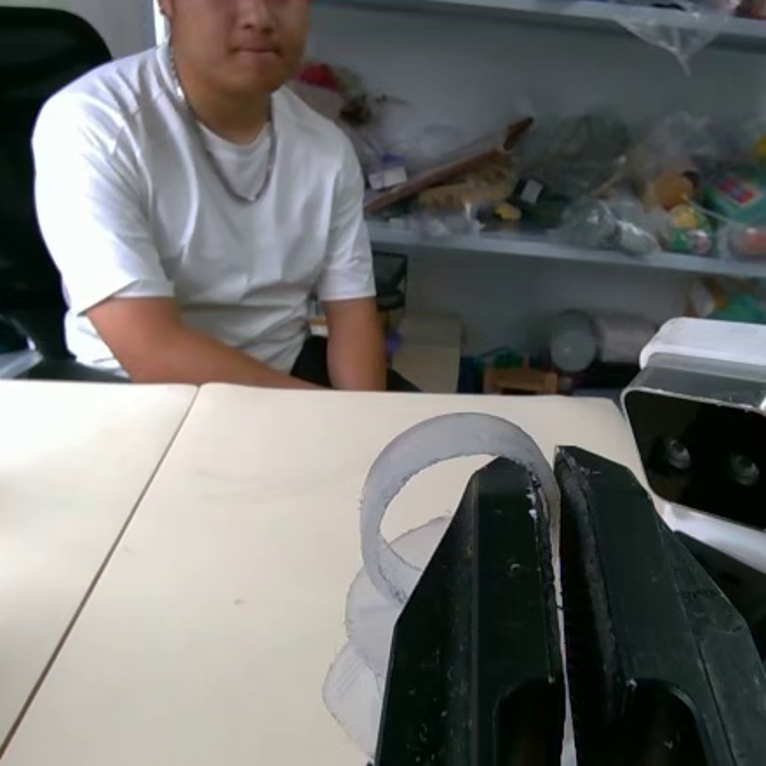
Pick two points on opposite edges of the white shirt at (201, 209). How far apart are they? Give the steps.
True size ≈ 40.0 cm
Opposite edges: (38, 217), (361, 203)
Size in pixels = √((361 - 38)² + (217 - 203)²) = 323 px
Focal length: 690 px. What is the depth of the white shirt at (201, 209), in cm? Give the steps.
Distance = focal length × true size / size in pixels = 690 × 40.0 / 323 = 85.4 cm
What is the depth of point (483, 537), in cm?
7.5
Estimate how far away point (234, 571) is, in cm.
39.9
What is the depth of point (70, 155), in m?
0.774
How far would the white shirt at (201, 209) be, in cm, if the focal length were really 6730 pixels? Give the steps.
Distance = focal length × true size / size in pixels = 6730 × 40.0 / 323 = 833.4 cm
